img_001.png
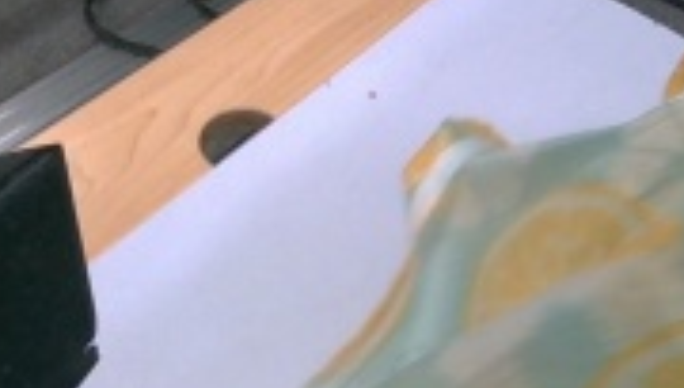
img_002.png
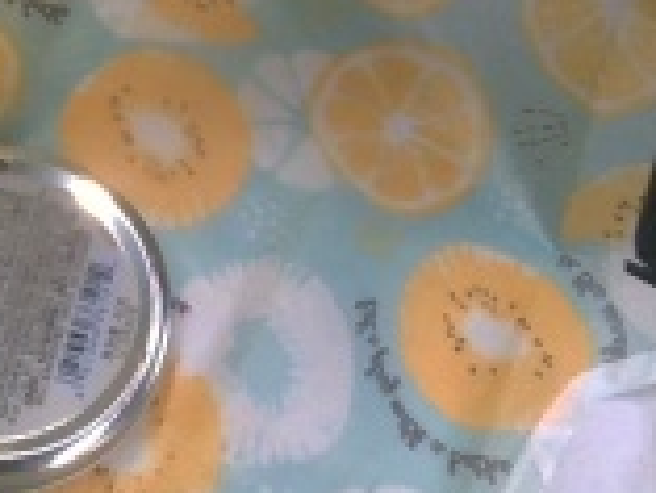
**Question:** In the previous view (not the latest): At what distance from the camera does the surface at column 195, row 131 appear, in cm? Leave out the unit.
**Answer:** 49.4

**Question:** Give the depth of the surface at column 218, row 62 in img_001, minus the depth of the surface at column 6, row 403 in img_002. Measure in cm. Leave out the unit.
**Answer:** 36.3

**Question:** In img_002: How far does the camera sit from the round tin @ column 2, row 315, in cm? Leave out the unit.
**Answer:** 17.4

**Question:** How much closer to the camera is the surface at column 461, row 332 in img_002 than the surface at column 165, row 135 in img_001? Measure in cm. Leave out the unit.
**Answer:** 25.9

